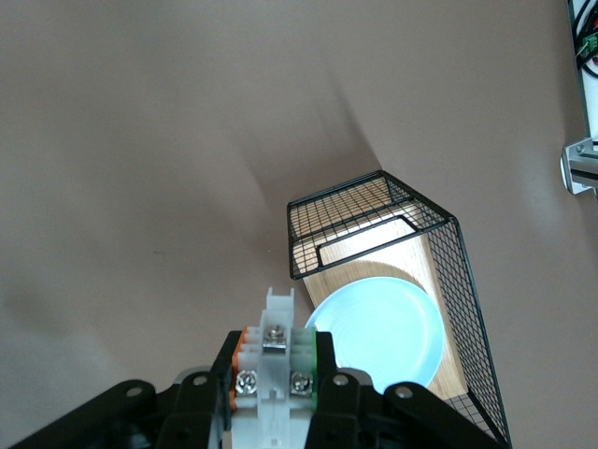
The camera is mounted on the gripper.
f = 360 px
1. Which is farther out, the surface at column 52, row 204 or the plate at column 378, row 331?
surface at column 52, row 204
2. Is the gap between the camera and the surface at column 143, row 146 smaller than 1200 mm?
Yes.
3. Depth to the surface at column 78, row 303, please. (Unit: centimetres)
60.0
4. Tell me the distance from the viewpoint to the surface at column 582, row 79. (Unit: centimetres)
52.7
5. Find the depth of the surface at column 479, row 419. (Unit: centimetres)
61.1
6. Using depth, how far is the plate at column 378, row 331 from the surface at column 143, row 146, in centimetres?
41.9
